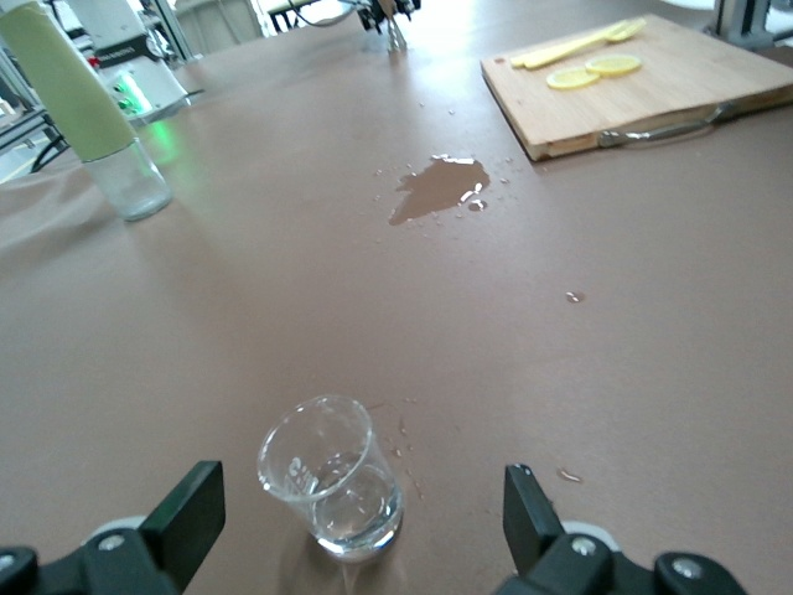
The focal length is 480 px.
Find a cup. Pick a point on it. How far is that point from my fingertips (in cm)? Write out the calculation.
Where the fingertips would meet: at (368, 474), depth ≈ 16.4 cm
Cup: at (324, 465), depth ≈ 23.0 cm
Forward = object depth - fingertip depth = 23.0 - 16.4 = 6.6 cm
Right of the fingertips ≈ -2.5 cm
Down from the fingertips ≈ 2.0 cm
Total distance = sqrt(forward^2 + right^2 + down^2) = sqrt(6.6^2 + (-2.5)^2 + 2.0^2) = 7.3 cm
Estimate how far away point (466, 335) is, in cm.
30.0
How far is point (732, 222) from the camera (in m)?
0.316
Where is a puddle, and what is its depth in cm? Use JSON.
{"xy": [452, 182], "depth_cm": 46.1}
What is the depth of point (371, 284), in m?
0.367
